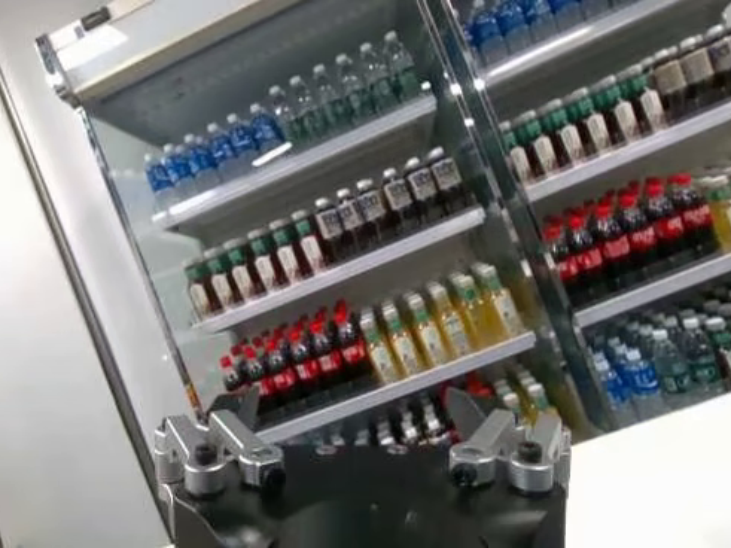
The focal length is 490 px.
### Tell me if the surface at (597, 431) is beyond 0.77m from the camera.
Yes

### Which is nearer to the camera, would you say: the surface at (11, 289) or the surface at (593, 274)?
The surface at (593, 274)

### How far does the surface at (700, 384) lie from the point of view of this shot?
1.37m

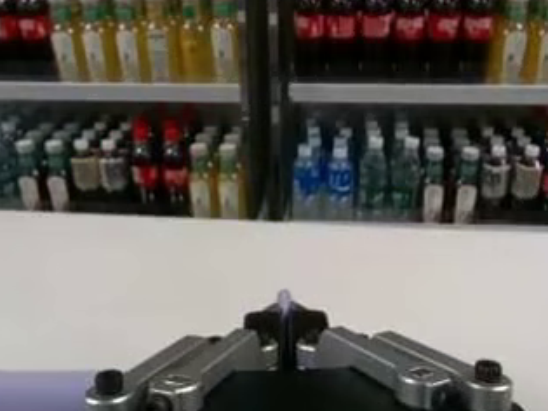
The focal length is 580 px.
### Tell me if the surface at (11, 164) is beyond 3m from the camera.
No

### Which is nearer to the camera, would you say: the surface at (110, 108) or the surface at (129, 47)?
The surface at (129, 47)

### How far does the surface at (534, 195) lie from the point of view of this shot?
1.33m

